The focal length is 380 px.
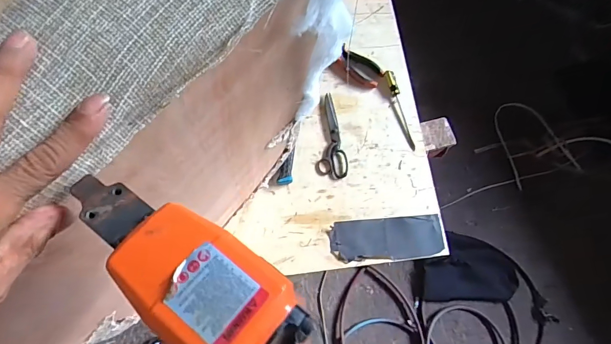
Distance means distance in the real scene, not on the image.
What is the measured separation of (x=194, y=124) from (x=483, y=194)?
1.18 metres

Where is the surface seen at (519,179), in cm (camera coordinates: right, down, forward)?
(73.4, 2.5, 131.2)

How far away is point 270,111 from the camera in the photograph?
1.660 ft

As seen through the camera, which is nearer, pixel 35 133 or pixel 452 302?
pixel 35 133

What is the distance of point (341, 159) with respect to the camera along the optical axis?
2.641 feet

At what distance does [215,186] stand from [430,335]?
3.004 ft

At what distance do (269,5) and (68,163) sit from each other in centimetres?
16.3

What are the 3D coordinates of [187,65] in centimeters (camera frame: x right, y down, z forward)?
(-7.9, -7.1, 25.5)

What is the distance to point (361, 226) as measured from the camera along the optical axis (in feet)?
2.52

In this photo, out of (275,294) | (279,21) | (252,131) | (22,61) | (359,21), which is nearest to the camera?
(275,294)

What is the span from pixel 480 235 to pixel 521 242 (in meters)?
0.12

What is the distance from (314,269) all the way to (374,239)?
0.13 metres

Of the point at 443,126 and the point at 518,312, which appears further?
the point at 518,312

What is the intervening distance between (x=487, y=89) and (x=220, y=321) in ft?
4.92

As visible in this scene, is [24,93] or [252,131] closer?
[24,93]

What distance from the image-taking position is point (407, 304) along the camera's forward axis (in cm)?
117.8

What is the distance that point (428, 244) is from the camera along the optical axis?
2.491 ft

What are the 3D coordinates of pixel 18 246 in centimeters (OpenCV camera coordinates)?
(-16.4, 4.3, 21.9)

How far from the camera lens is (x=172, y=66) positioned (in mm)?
250

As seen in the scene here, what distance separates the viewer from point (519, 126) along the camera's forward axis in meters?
1.40

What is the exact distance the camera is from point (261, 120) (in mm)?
496

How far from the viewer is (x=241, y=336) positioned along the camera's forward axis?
18.0 centimetres

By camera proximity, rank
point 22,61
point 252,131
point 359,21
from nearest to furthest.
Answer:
point 22,61, point 252,131, point 359,21
